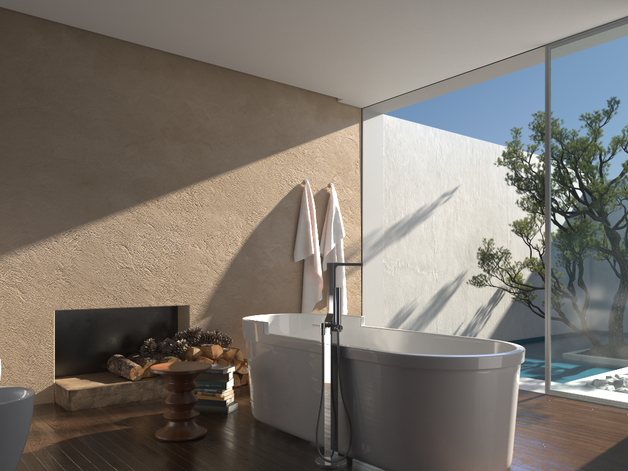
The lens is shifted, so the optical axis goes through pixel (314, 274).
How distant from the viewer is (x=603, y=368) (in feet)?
14.1

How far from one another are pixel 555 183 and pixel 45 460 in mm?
4278

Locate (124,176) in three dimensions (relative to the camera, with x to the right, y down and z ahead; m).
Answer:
(-1.63, -0.84, 4.68)

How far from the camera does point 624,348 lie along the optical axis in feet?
13.7

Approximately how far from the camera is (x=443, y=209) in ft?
24.3

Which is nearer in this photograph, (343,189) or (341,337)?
(341,337)

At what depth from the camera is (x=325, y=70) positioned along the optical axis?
5233mm

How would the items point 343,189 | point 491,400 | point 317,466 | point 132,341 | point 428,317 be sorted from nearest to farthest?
point 491,400
point 317,466
point 132,341
point 343,189
point 428,317

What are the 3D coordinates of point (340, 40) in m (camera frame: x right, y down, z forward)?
(0.23, -1.97, 4.58)

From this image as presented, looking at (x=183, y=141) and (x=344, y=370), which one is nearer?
(x=344, y=370)

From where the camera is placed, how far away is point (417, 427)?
262cm

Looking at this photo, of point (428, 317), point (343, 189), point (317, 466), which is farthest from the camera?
point (428, 317)

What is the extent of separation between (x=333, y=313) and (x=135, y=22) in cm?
296

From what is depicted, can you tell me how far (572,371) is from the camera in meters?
4.49

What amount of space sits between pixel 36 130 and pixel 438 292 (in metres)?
5.12

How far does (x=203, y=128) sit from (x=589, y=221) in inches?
138

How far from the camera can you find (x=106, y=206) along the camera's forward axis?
15.0 feet

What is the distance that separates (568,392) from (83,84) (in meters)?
4.76

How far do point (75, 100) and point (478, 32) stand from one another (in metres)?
3.33

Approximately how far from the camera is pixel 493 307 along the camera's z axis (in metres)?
8.15

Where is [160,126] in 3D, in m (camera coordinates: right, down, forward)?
(-1.38, -1.33, 4.88)

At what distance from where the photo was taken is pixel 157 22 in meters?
4.24
